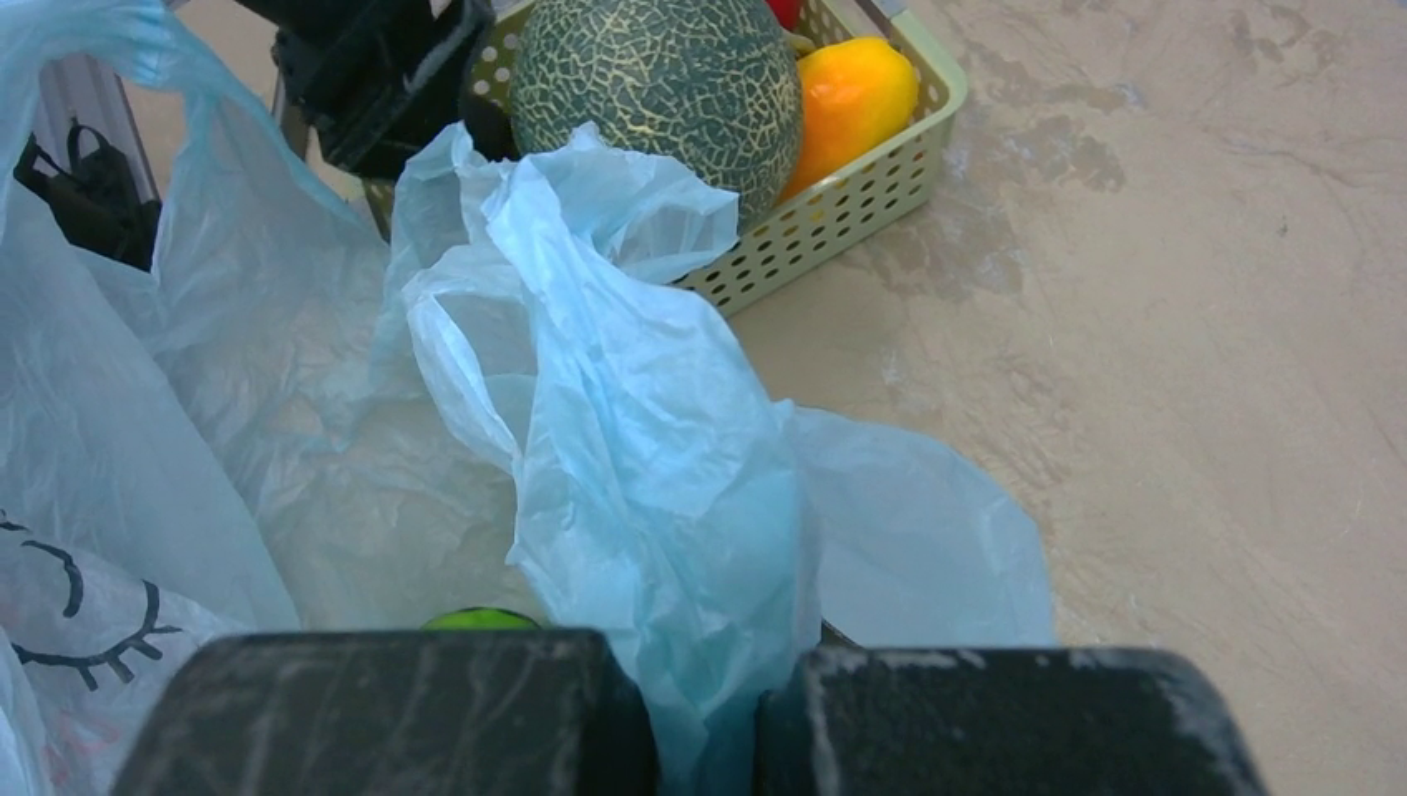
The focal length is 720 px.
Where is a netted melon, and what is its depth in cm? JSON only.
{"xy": [671, 70], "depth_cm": 24.1}
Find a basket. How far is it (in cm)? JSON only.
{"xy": [876, 189], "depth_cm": 36.4}
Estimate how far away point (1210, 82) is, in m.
0.401
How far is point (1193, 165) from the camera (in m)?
0.387
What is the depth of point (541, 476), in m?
0.093
